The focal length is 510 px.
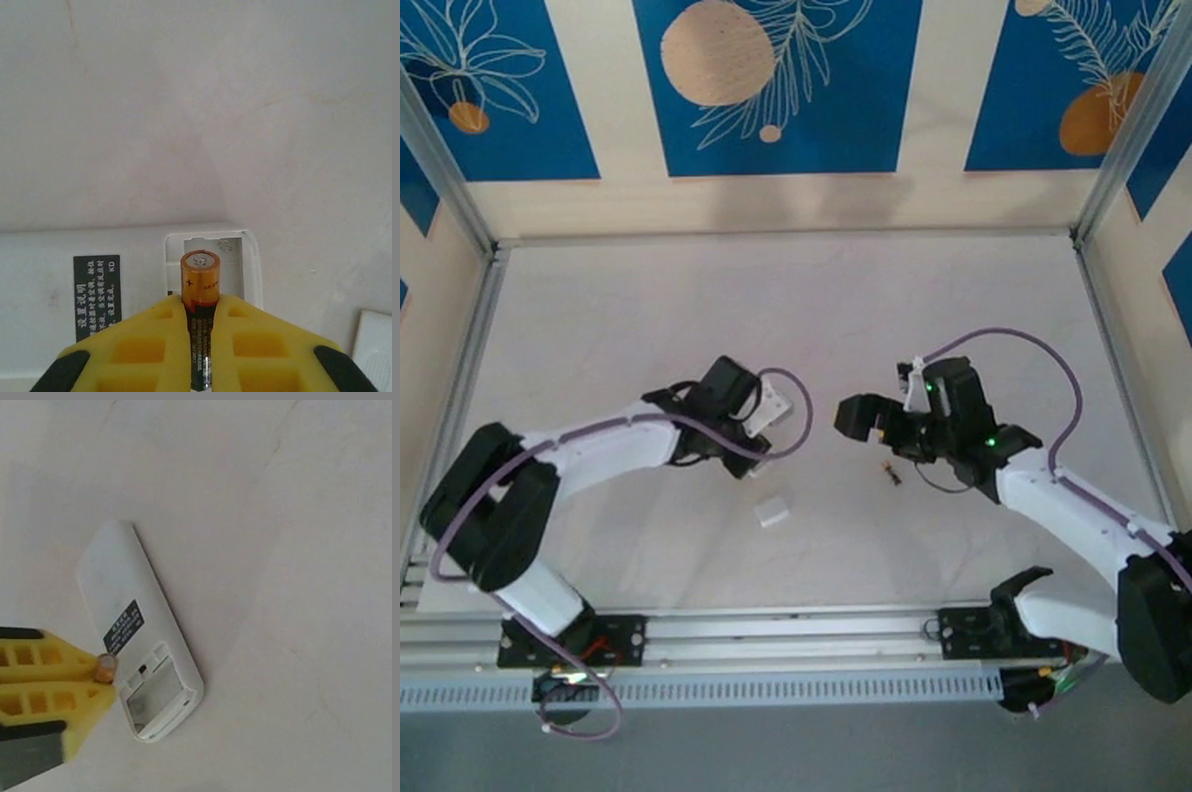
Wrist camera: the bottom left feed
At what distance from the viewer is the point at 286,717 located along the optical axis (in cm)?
22.0

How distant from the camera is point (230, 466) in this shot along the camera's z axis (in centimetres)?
26.4

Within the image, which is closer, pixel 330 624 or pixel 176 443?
pixel 330 624

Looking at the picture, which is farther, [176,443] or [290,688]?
[176,443]

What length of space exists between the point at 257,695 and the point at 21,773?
4.39 inches

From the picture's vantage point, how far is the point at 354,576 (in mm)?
204

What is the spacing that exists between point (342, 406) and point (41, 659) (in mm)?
174

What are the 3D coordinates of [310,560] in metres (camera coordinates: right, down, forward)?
(0.050, -0.016, 0.221)

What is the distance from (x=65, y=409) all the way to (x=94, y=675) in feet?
0.837

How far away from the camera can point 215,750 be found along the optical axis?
0.248 m

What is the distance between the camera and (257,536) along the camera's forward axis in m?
0.245

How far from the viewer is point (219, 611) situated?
0.846 ft

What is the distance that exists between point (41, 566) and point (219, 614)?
20.3 cm

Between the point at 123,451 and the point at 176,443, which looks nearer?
the point at 176,443

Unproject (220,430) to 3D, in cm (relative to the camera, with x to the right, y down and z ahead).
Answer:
(1.3, -8.8, 27.4)

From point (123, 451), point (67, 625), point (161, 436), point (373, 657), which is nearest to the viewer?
point (373, 657)

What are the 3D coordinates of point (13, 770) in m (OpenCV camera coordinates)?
(-0.079, 0.075, 0.215)

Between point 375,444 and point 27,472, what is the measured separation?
32.8 centimetres

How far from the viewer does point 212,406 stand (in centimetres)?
28.0

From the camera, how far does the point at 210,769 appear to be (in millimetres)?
249

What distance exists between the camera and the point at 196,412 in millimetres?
290

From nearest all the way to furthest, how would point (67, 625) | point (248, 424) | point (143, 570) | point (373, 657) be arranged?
1. point (373, 657)
2. point (248, 424)
3. point (143, 570)
4. point (67, 625)

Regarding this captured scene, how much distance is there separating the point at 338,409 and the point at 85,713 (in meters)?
0.172
